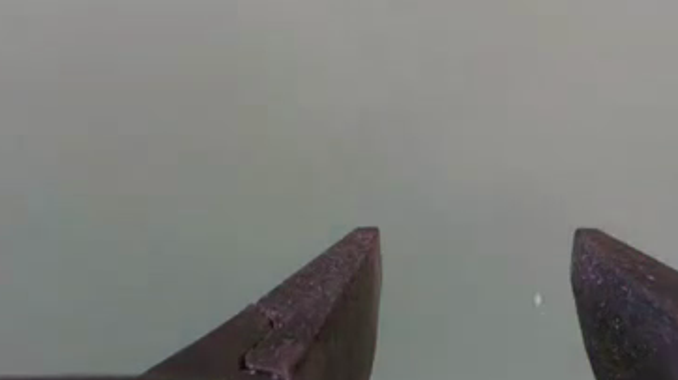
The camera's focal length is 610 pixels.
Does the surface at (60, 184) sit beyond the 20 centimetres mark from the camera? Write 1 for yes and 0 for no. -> 0
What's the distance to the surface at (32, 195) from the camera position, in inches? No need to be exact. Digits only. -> 6
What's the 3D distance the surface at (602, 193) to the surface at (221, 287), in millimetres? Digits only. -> 112
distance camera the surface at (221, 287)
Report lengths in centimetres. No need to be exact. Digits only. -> 16
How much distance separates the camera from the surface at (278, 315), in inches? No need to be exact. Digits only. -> 3
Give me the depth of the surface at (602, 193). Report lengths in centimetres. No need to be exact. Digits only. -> 17
